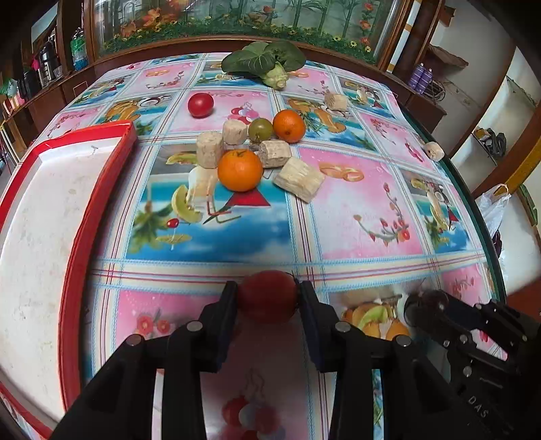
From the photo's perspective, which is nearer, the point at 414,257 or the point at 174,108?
the point at 414,257

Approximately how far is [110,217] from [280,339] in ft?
0.514

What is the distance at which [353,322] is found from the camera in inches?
4.90

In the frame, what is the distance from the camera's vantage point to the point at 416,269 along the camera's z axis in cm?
15.4

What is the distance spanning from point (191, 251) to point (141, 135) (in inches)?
6.33

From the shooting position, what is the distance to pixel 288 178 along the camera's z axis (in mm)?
153

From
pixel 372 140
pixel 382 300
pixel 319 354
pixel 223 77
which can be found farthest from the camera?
pixel 223 77

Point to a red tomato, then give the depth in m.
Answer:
[266, 297], 0.100 m

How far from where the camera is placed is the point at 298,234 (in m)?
0.152

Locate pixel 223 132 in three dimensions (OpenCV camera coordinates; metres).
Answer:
(-0.043, -0.098, 0.183)

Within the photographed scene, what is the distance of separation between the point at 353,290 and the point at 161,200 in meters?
0.160

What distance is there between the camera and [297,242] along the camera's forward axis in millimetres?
148

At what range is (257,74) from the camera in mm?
266

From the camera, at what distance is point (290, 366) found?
0.347 feet

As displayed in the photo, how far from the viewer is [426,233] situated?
0.180 metres

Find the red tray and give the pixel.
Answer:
(40, 217)

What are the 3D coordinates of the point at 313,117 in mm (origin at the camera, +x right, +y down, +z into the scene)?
(63, -155, 245)

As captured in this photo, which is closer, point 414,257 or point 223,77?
point 414,257

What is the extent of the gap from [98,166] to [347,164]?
265 mm
